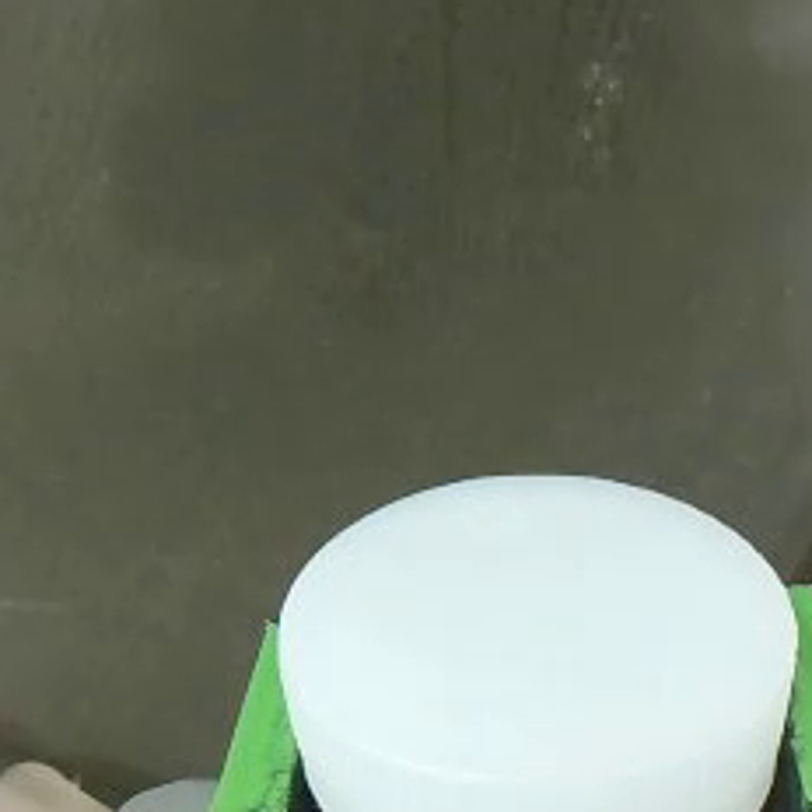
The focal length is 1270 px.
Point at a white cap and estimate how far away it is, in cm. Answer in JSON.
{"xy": [533, 663], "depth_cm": 12.2}
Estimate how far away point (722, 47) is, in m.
0.249
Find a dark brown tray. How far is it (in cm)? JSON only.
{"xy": [393, 12], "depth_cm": 24.5}
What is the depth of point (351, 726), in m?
0.115
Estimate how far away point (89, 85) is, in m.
0.250
